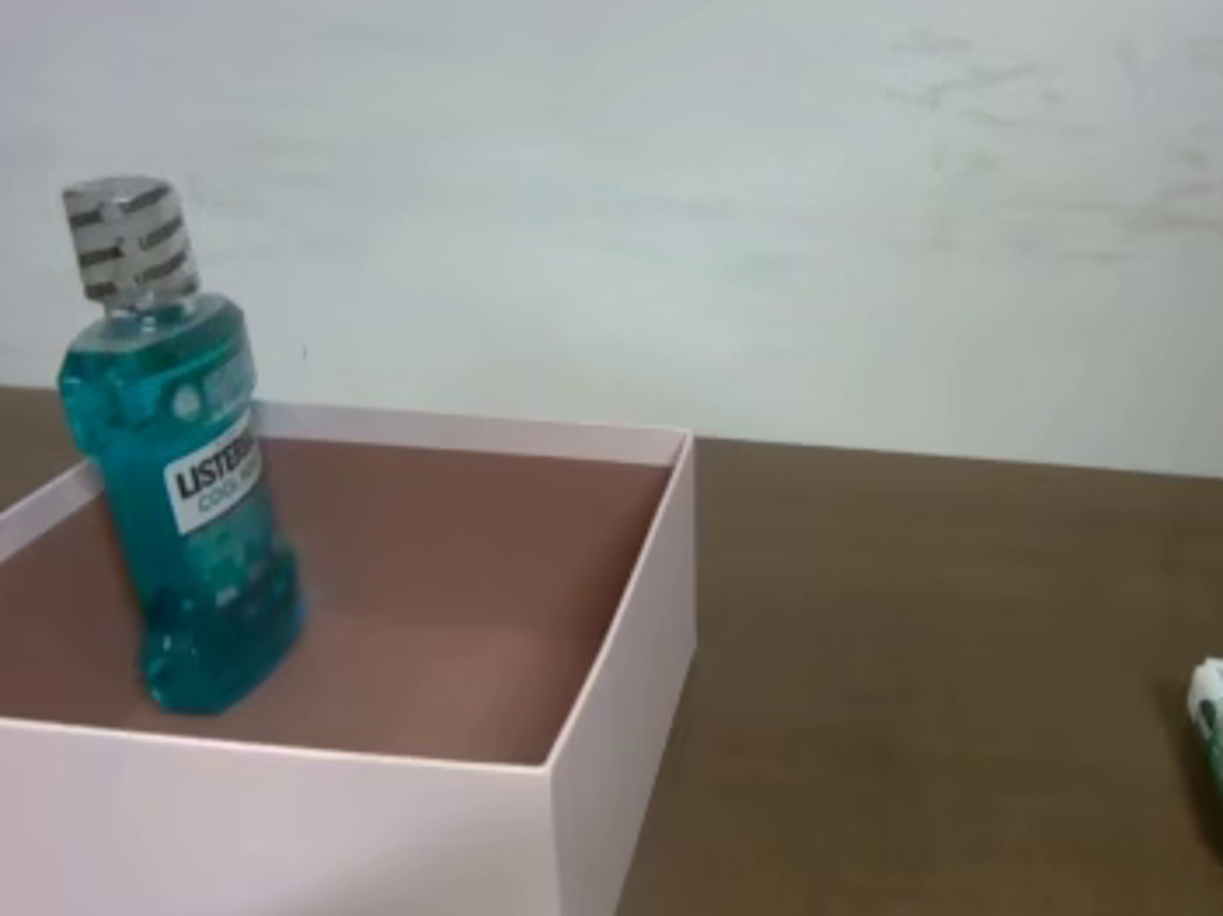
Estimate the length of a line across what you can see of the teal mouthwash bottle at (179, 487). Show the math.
True size ≈ 17.5 cm
Edges: (114, 180), (226, 704)
Apparent size = √((226 − 114)² + (704 − 180)²) = 536 px
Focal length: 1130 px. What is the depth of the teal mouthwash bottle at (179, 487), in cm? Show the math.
Depth = focal length × true size ÷ apparent size = 1130 × 17.5 ÷ 536 = 36.9 cm
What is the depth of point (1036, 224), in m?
0.561
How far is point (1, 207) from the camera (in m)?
0.632
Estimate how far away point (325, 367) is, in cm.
65.5
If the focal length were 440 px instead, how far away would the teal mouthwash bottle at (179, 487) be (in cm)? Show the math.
Depth = focal length × true size ÷ apparent size = 440 × 17.5 ÷ 536 = 14.4 cm
